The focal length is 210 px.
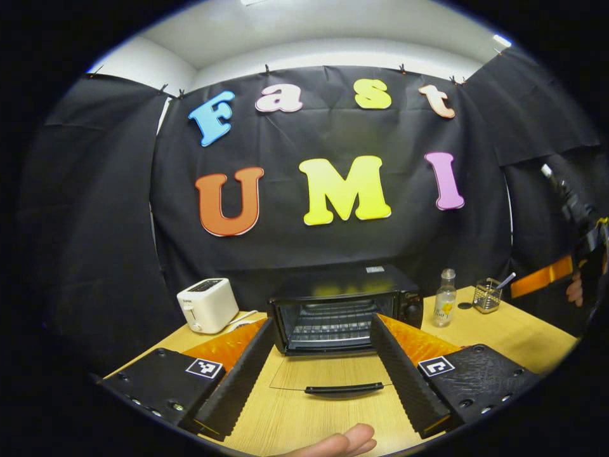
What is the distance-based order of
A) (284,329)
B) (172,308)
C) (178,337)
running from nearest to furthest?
(284,329)
(178,337)
(172,308)

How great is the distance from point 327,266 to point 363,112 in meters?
0.784

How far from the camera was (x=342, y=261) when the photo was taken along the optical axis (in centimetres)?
71.4

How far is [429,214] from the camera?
26.99 inches

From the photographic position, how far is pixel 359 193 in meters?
0.744

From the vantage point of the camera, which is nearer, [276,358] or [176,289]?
[276,358]

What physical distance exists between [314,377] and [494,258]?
0.936 metres

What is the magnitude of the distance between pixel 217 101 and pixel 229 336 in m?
1.106

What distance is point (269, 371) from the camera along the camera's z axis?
13.53 inches

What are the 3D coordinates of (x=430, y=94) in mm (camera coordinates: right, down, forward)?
(653, -845, 702)

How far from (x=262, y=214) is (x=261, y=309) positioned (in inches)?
16.50

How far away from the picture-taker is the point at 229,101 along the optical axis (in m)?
0.765

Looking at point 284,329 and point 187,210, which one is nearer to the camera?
point 284,329

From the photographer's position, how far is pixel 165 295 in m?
0.677

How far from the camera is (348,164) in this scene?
770 mm

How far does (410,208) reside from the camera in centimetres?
70.4

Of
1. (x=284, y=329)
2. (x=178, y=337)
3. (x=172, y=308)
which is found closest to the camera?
(x=284, y=329)

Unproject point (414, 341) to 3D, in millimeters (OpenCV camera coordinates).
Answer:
(61, 74, 86)

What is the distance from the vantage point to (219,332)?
514 mm

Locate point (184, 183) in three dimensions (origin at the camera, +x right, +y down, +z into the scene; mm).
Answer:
(-514, -216, 740)

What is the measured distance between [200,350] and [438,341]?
0.440 feet

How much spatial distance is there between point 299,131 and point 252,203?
1.304ft

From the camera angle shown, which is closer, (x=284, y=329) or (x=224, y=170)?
(x=284, y=329)
